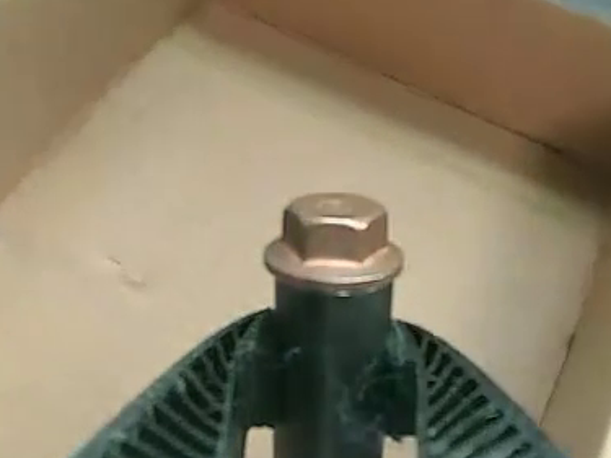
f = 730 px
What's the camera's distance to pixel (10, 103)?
About 18.2 centimetres.

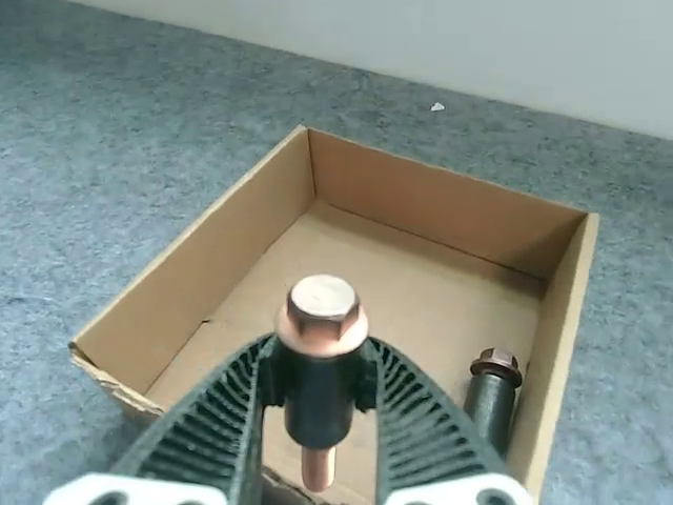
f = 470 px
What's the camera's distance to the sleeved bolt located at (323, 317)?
About 10.0 centimetres.

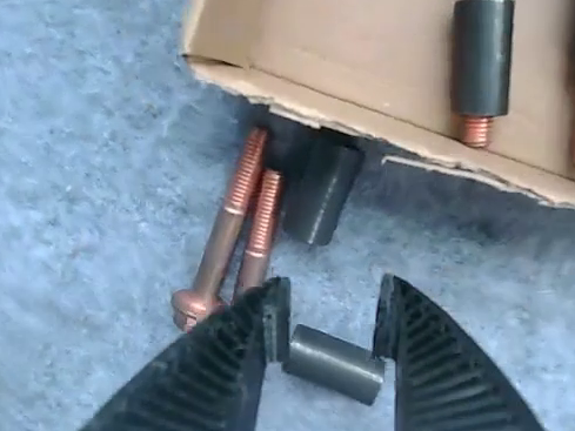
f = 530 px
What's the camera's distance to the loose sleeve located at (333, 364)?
About 18.3 centimetres.

